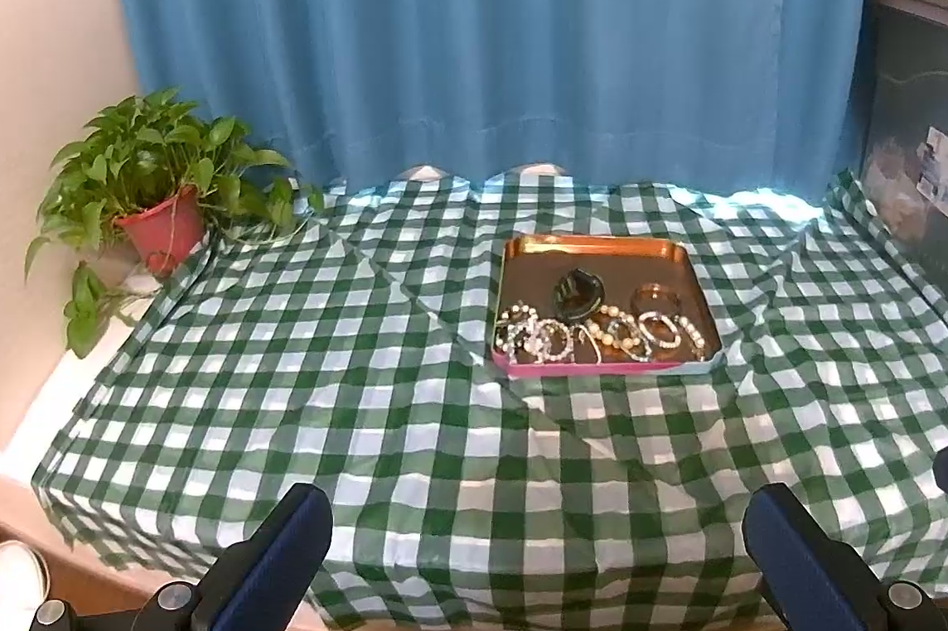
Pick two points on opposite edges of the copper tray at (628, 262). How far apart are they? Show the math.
Actual span ~ 26.2 cm
Edges: (496, 305), (707, 305)
Span in the image = 707 - 496 = 211 px
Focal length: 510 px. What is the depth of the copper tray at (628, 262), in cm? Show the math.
Distance = focal length * actual span / span in the image = 510 * 26.2 / 211 = 63.3 cm
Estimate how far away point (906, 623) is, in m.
0.07
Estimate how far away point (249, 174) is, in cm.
74.1
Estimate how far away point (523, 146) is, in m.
0.84
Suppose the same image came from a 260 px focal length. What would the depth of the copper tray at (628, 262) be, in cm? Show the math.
Distance = focal length * actual span / span in the image = 260 * 26.2 / 211 = 32.3 cm
